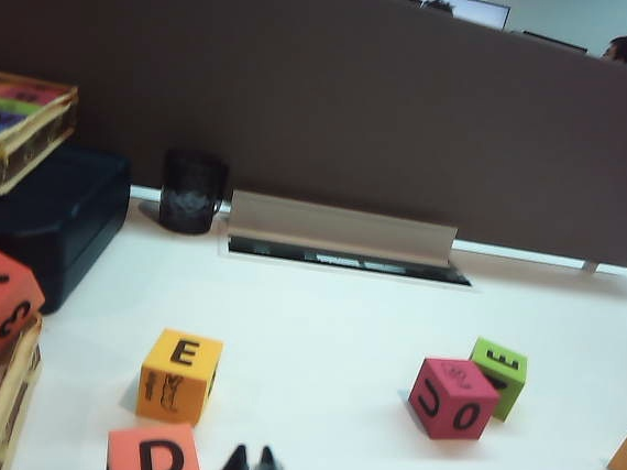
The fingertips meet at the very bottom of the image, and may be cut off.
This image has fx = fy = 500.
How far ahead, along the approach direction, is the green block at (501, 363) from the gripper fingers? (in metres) 0.318
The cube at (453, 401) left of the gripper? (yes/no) No
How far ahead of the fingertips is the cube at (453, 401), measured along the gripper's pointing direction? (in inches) 10.0
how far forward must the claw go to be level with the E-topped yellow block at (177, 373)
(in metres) 0.220
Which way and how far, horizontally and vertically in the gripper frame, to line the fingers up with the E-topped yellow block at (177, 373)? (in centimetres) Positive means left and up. 8.4, -17.0
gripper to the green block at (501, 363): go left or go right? right
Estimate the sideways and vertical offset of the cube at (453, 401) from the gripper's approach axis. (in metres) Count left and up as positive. -0.137, -0.229
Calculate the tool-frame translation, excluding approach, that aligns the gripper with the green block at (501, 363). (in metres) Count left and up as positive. -0.201, -0.240
